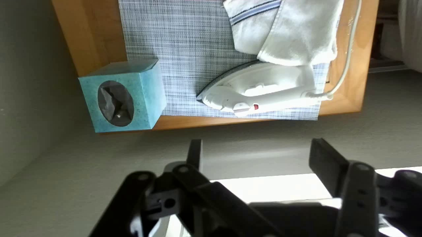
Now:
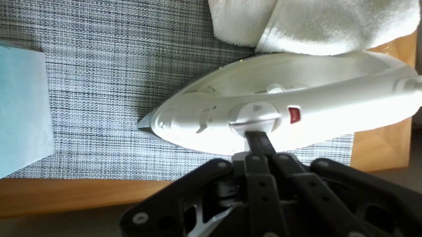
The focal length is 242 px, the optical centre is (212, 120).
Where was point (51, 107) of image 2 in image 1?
[163, 83]
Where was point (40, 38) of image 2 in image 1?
[156, 52]
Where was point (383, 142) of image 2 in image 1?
[343, 97]
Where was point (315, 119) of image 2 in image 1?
[273, 100]
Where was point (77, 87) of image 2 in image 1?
[173, 74]
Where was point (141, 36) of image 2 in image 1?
[202, 47]
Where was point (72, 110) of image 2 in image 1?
[172, 84]
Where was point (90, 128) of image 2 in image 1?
[181, 93]
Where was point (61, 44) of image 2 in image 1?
[165, 54]
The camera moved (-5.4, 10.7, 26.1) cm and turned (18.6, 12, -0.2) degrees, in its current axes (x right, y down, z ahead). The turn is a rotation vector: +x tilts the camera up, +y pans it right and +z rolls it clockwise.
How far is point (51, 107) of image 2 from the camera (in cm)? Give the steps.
Same point in image 1: (163, 83)
Lens distortion: small
Without the rotation = (163, 83) rotated by (-18.6, -12, 0.2) degrees = (106, 162)
Disparity in x = 106 - 51 = 55 px
Pixels from centre = 106 - 212 = -106 px
Depth = (focal length · move right - pixels from centre · move ahead) / disparity = (242 · (-5.4) - (-106) · 26.1) / 55 = (-1306.8 - (-2766.6)) / 55 = 1459.8 / 55 = 26.5 cm
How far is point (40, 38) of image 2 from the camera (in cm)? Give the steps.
Same point in image 1: (156, 52)
Lens distortion: small
Without the rotation = (156, 52) rotated by (-18.6, -12, 0.2) degrees = (102, 130)
Disparity in y = 130 - 38 = 92 px
Pixels from centre = 130 - 120 = 10 px
Depth = (focal length · move down - pixels from centre · move ahead) / disparity = (242 · 10.7 - 10 · 26.1) / 92 = (2589.4 - 261) / 92 = 2328.4 / 92 = 25.3 cm
